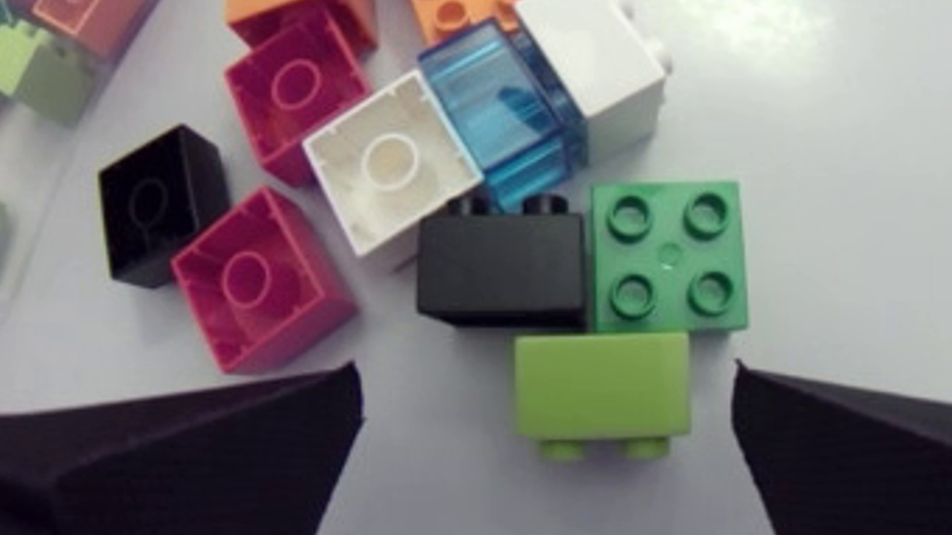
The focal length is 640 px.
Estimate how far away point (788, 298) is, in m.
0.142
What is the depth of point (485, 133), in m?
0.127
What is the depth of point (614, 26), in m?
0.128
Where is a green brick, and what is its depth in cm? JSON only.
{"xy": [662, 253], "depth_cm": 12.7}
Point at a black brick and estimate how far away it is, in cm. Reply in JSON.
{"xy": [502, 267], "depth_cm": 11.8}
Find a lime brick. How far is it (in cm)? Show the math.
Pixel: (606, 390)
Endpoints: (513, 399), (687, 394)
Size in the image = √((687 − 513)² + (399 − 394)²) = 174 px
Physical size ≈ 3.1 cm
Depth = focal length × physical size ÷ size in the image = 640 × 3.1 ÷ 174 = 11.4 cm
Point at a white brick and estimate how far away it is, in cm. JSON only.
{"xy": [393, 163], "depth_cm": 13.6}
